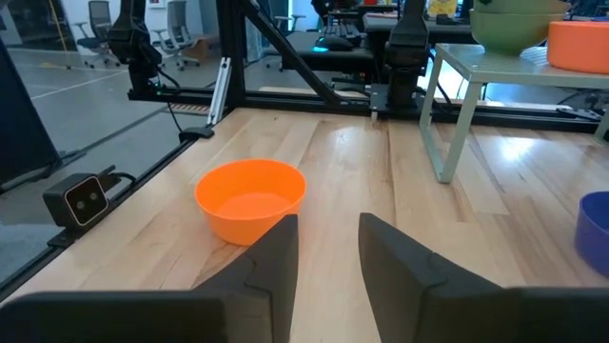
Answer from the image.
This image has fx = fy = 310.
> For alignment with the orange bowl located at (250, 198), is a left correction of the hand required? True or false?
True.
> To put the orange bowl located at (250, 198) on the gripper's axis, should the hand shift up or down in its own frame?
Down.
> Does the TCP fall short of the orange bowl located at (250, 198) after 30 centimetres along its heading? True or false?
False.
